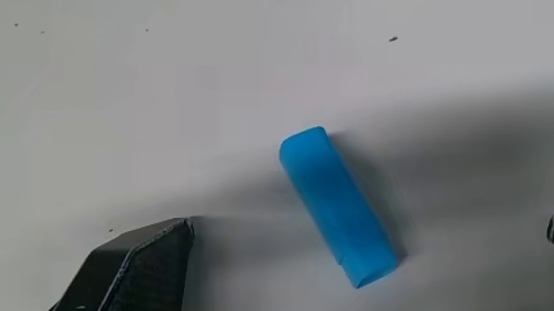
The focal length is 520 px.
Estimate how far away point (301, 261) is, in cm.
10.5
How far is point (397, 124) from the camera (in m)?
0.118
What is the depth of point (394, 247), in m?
0.106
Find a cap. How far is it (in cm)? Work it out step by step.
Position in the image: (338, 206)
Endpoints: (296, 133), (378, 277)
Size in the image = √((378 − 296)² + (277 − 133)²) = 166 px
True size ≈ 3.4 cm
Distance = focal length × true size / size in the image = 520 × 3.4 / 166 = 10.7 cm
